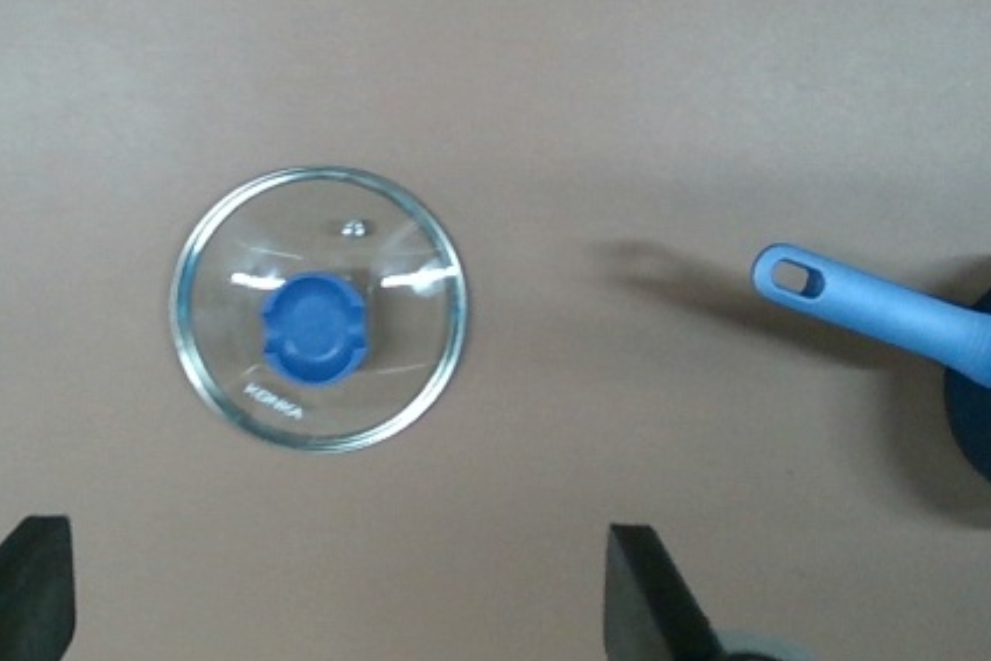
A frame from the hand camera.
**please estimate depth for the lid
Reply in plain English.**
Around 0.49 m.

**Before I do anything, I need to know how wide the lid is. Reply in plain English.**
roughly 0.18 m

